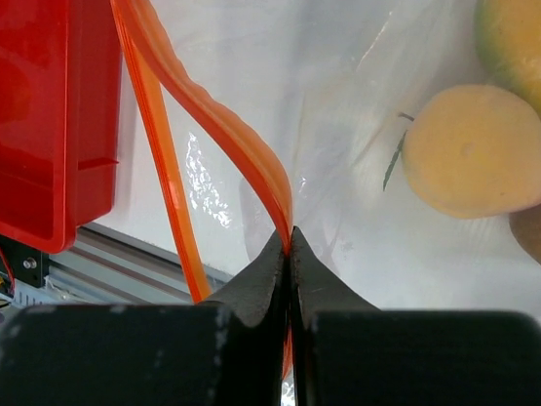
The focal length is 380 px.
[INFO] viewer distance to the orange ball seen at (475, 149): 22.1 centimetres
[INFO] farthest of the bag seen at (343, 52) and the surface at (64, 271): The surface at (64, 271)
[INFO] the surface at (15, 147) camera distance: 39.6 centimetres
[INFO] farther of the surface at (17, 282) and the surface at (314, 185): The surface at (17, 282)
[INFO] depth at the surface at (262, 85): 30.2 centimetres
